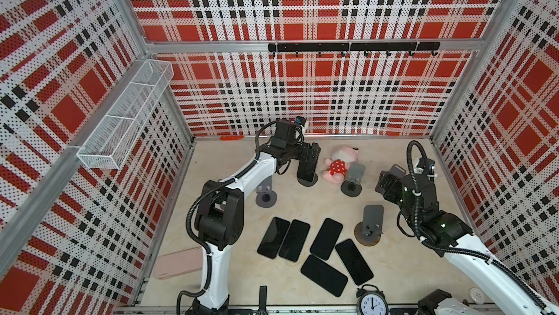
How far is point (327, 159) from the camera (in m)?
1.107
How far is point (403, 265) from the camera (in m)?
0.870
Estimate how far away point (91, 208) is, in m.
0.698
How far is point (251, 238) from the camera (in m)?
0.917
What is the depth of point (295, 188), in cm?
104.5
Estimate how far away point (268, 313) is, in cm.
77.2
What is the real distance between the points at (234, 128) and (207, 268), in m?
0.787
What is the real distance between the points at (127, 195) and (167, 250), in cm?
22.5
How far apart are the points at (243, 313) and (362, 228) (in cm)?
45.0
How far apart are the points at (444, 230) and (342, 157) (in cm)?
59.4
